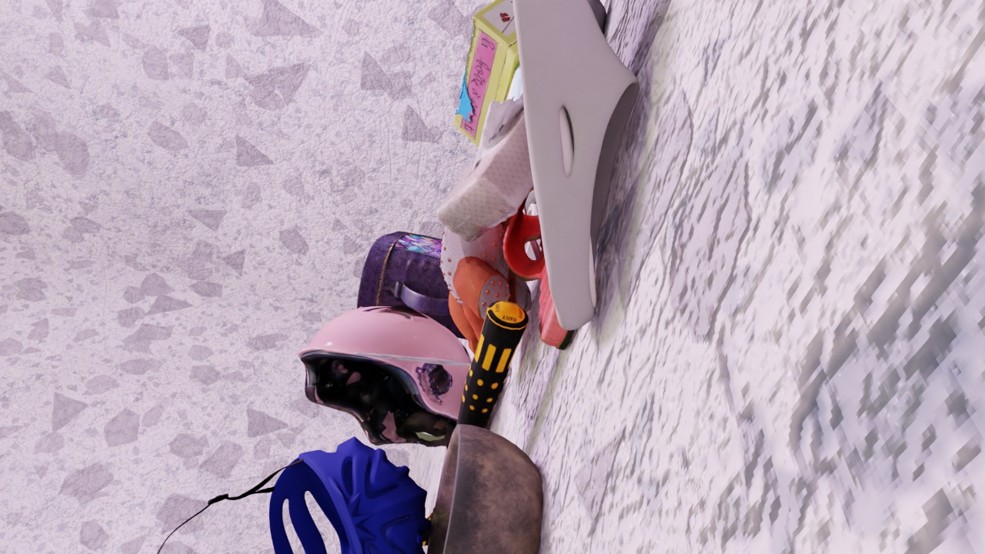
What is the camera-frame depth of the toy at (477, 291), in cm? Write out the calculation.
Edge pixels: (443, 230), (480, 332)
Real span parallel to the image plane ≈ 11.3 cm
Span in the image = √((480 − 443)² + (332 − 230)²) = 109 px
Focal length ≈ 710 px
Distance from the camera = focal length × real span / span in the image = 710 × 11.3 / 109 = 73.6 cm
